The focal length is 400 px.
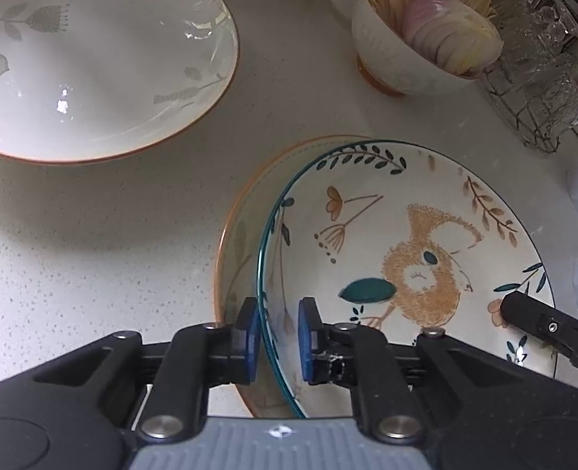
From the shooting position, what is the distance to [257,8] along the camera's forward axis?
11.22 inches

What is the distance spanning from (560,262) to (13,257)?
17.34 inches

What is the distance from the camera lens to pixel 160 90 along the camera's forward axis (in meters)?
0.217

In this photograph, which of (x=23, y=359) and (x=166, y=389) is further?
(x=23, y=359)

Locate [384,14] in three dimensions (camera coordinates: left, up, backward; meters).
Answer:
(-0.067, 0.152, -0.244)

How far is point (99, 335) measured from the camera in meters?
0.161

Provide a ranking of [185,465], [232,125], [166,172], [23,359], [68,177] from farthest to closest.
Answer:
[232,125] > [166,172] > [68,177] > [23,359] > [185,465]

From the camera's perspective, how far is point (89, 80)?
7.99 inches

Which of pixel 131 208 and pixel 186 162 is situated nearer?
pixel 131 208

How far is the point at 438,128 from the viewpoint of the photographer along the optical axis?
321mm

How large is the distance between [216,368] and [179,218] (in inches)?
4.63

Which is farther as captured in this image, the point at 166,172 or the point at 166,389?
the point at 166,172

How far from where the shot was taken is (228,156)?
0.223 meters

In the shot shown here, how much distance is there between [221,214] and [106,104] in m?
0.093

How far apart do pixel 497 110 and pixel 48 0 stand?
43.7 cm

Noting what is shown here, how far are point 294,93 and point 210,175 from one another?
9.3cm

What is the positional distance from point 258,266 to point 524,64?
13.86 inches

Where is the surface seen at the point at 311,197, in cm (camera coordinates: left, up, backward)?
(-1.1, 1.8, -19.2)

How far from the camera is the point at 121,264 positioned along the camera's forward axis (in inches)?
6.98

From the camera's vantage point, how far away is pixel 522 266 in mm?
216

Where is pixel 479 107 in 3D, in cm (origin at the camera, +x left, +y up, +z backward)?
(-20.1, 13.1, -37.2)

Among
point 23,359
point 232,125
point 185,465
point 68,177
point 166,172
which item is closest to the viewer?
point 185,465

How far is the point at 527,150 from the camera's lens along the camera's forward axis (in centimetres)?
38.8
